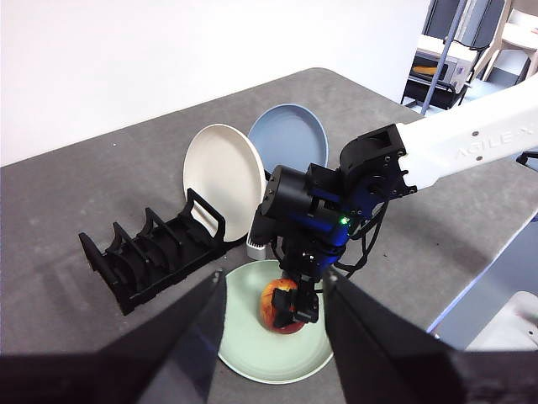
Are the fingertips left or right of the pale green plate at x=264, y=355 from this viewpoint?

Right.

Would moving the gripper to the right take it toward the apple at x=267, y=311? Yes or no?

No.

do the fingertips undershoot the apple at x=267, y=311 when the gripper goes 20 cm forward? Yes or no?

Yes.

To reach the pale green plate at x=264, y=355, does the gripper need to move down or up in the image?

Down.

